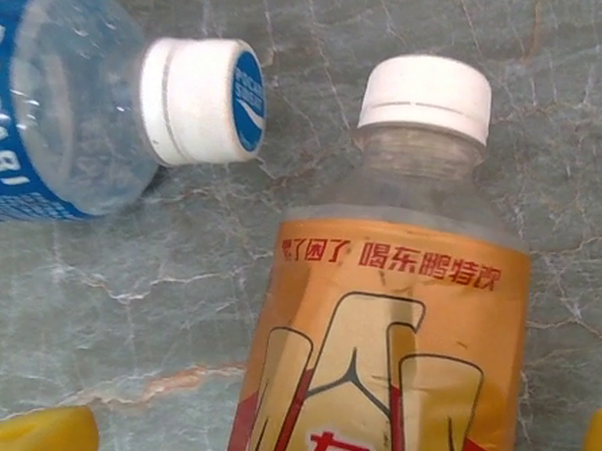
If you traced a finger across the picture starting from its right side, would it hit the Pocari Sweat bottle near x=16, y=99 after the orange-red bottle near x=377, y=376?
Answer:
yes
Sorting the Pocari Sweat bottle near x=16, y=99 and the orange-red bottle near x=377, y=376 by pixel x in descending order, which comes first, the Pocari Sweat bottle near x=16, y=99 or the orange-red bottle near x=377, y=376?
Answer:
the orange-red bottle
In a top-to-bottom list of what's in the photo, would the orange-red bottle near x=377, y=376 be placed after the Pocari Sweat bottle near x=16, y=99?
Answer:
yes
